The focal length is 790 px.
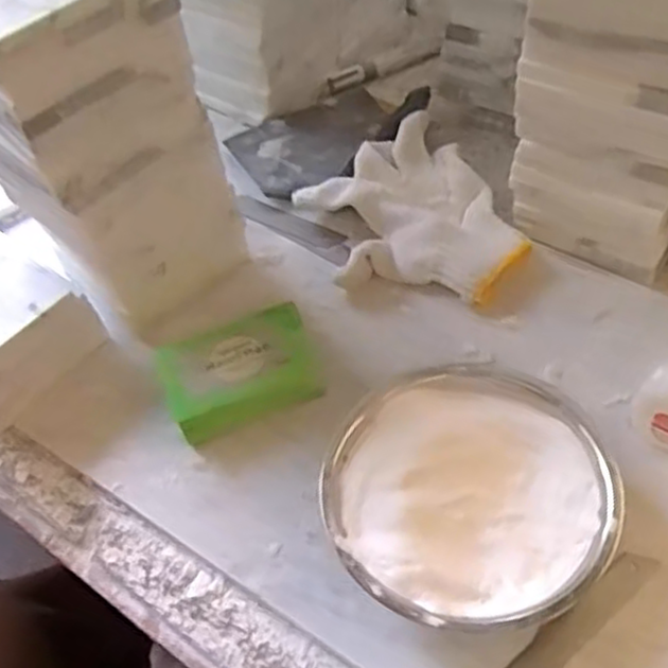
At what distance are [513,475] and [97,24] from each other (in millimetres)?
312

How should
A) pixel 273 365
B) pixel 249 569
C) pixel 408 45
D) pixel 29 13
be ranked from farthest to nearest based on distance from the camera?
pixel 408 45 > pixel 273 365 > pixel 249 569 > pixel 29 13

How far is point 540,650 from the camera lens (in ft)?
1.288

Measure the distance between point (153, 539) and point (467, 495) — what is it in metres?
0.186

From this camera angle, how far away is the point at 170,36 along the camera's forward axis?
0.427 metres

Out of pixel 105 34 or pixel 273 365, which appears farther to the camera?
pixel 273 365

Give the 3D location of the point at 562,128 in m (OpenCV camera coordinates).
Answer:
(0.136, -0.122, 0.479)

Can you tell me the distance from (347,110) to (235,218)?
0.192 meters

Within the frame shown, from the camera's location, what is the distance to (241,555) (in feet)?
1.451

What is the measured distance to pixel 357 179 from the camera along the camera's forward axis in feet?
1.876

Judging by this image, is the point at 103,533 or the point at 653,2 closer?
the point at 653,2

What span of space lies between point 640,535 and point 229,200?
12.68 inches

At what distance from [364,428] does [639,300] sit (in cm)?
20.5

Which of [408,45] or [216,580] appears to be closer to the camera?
[216,580]

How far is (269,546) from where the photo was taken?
44.2 centimetres

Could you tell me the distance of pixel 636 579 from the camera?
1.356 feet

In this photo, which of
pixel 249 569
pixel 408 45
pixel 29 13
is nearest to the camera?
pixel 29 13

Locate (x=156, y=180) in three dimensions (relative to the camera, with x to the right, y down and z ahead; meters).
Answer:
(-0.104, -0.089, 0.472)

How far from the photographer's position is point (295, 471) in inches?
18.35

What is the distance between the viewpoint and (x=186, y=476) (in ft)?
1.562

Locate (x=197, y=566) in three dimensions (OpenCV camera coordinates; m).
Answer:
(-0.078, 0.134, 0.448)

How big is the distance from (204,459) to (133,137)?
0.191 metres

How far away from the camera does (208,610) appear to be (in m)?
0.434
